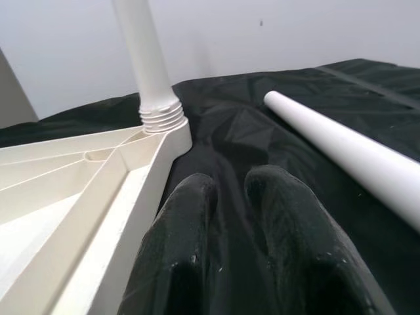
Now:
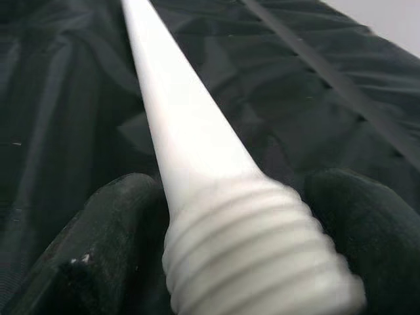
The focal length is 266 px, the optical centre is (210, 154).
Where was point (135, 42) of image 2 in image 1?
[350, 149]
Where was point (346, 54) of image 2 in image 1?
out of view
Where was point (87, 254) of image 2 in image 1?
on the gripper
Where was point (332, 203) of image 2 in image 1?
on the gripper
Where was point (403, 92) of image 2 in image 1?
out of view
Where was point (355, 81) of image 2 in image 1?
out of view
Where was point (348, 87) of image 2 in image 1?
out of view
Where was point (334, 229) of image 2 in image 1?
on the gripper
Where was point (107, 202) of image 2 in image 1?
on the gripper
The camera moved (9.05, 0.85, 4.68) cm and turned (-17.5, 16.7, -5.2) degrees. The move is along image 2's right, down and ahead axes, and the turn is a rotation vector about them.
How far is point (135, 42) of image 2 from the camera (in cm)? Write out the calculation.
Match in image 1: (350, 149)
Lens distortion: small
Without the rotation = (350, 149) rotated by (17.5, -16.7, 5.2) degrees = (269, 78)
Shift in x = 269 - 135 = 134 px
Pixels from centre = 269 - 210 = 59 px
Depth = (focal length * move right - pixels from centre * move ahead) / shift = (266 * 9.05 - 59 * 4.68) / 134 = (2407.3 - 276.12) / 134 = 2131.18 / 134 = 15.9 cm
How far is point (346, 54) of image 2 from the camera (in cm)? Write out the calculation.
Match in image 1: out of view, so can't triangulate
Depth ~ 19.5 cm
